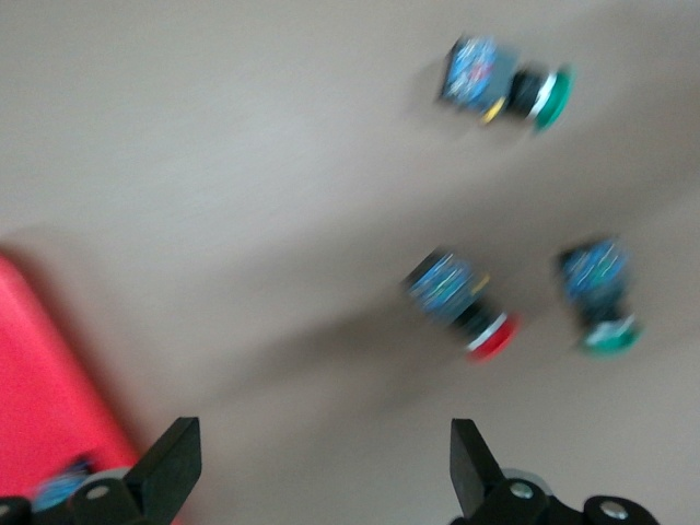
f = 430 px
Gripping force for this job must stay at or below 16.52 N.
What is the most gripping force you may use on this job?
I may use at most 16.52 N of gripping force.
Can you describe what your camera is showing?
Three small objects, two with green ends and one with a red end, lie on a pale surface near a large red item at the left, with gripper jaws at the bottom.
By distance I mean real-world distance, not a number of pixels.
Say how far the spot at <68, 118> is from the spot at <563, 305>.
Approximately 36.9 centimetres.
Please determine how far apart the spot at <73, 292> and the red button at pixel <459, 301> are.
Approximately 26.1 centimetres.
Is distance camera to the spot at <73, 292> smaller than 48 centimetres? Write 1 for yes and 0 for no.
1
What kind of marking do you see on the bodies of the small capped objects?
They have a mottled blue pattern with lighter streaks.
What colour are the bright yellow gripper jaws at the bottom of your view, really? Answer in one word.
Black.
